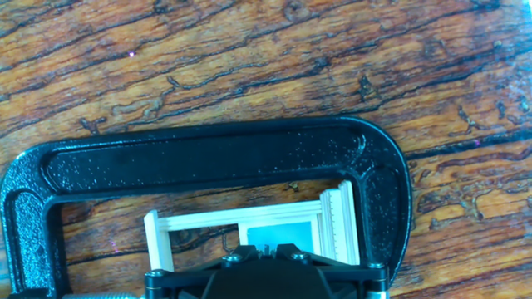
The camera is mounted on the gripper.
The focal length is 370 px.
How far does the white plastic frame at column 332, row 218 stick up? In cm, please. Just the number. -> 2.5
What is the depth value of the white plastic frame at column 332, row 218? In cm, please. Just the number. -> 26.2
